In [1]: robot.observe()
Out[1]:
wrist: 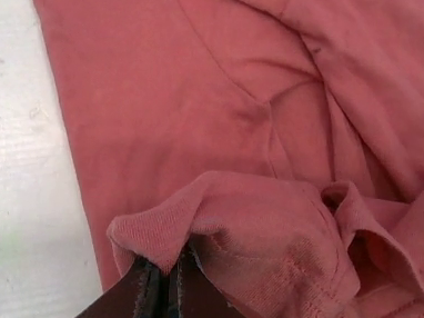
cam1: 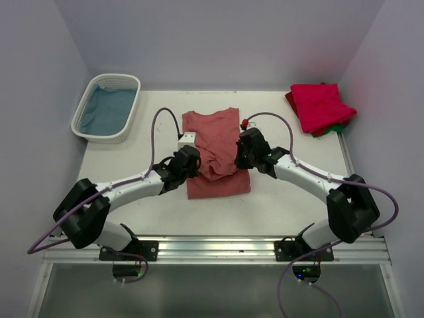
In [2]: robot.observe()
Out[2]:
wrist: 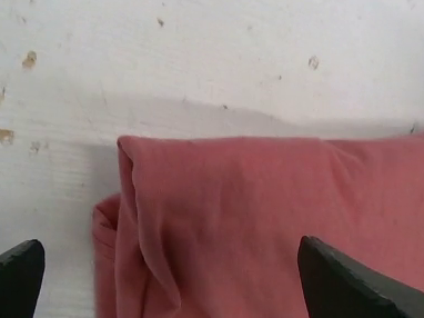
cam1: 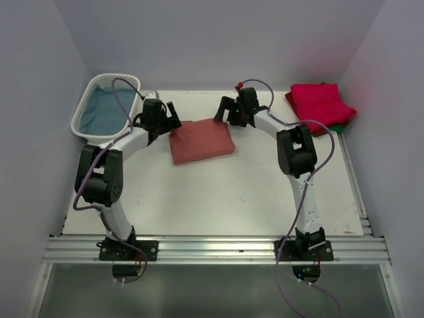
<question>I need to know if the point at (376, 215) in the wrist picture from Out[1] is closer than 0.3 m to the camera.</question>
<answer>Yep.</answer>
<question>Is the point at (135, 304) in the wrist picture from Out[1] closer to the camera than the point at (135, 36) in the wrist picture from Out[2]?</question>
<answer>Yep.</answer>
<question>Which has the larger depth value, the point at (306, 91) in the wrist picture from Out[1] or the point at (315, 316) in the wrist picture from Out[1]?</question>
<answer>The point at (306, 91) in the wrist picture from Out[1].</answer>
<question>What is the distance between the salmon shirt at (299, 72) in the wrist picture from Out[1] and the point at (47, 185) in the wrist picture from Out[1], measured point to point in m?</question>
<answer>0.137 m.</answer>
